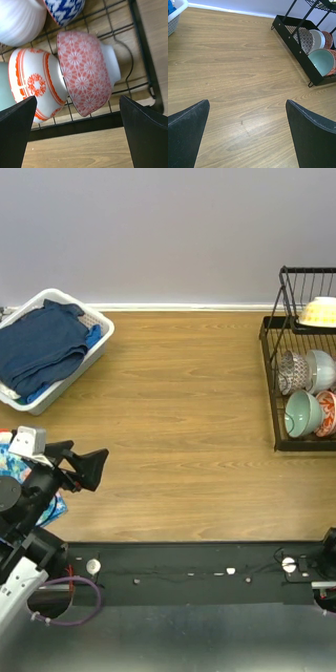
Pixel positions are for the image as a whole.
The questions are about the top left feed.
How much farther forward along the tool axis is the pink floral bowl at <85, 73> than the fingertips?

About 1.8 cm along the axis.

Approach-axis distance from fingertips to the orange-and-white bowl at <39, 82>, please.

That'd be 2.8 cm.

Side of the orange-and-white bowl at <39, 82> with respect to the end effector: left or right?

Going by the photo, left.

